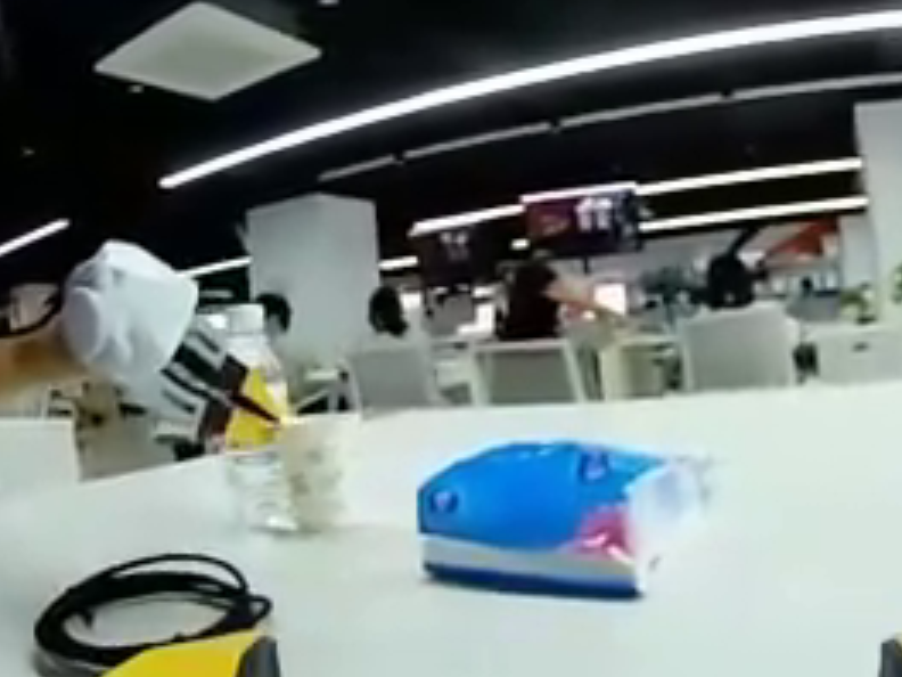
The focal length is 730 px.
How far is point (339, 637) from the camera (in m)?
0.32
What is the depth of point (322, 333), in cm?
541.1
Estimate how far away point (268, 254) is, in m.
5.46
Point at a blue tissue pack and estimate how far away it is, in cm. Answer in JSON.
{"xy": [551, 511], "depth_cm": 37.4}
